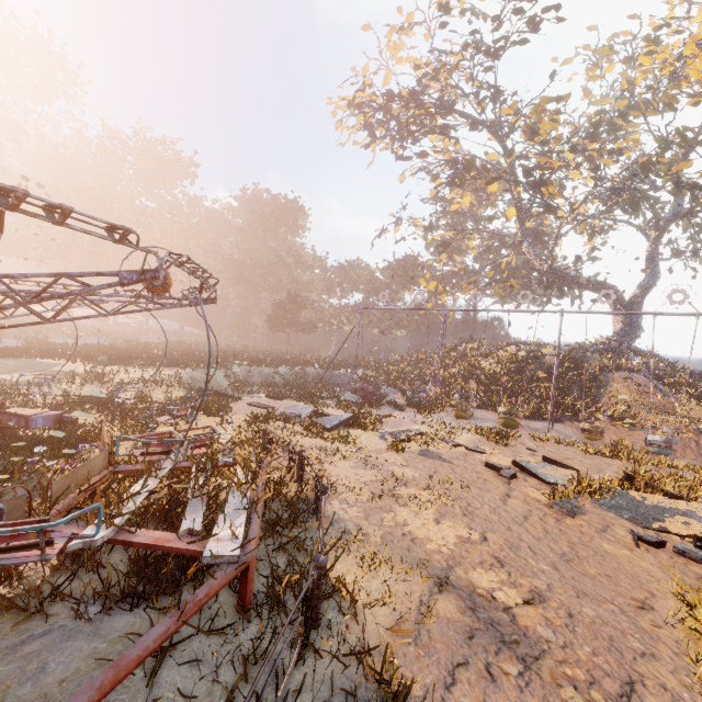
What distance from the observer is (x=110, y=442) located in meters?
6.27

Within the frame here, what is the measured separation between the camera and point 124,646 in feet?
11.3

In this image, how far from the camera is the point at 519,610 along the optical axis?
446 centimetres

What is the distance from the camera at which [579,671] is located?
370cm

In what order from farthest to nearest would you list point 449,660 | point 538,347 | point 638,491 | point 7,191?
point 538,347, point 638,491, point 449,660, point 7,191

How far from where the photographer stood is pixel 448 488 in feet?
26.9

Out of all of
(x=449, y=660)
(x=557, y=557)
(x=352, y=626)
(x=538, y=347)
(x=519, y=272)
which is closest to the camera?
(x=449, y=660)

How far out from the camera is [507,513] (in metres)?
7.33

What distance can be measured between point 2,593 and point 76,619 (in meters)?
1.23

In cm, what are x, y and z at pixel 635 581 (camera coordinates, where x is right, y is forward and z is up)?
(471, 580, -382)

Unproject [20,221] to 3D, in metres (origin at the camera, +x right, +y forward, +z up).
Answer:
(-42.02, 44.59, 16.51)

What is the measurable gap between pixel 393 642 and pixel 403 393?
22721mm

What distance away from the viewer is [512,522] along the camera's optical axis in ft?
22.8

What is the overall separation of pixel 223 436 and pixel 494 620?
642cm

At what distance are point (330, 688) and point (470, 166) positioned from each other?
31.1 m

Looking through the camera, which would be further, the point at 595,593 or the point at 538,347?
the point at 538,347

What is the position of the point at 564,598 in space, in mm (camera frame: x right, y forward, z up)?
(2916, 4797, -3380)

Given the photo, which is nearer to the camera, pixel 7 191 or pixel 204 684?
pixel 7 191

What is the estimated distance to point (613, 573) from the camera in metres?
6.00

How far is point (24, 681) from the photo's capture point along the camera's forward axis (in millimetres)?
3088

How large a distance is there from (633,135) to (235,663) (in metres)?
40.6

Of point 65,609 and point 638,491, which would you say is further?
point 638,491

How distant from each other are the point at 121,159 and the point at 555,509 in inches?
2823
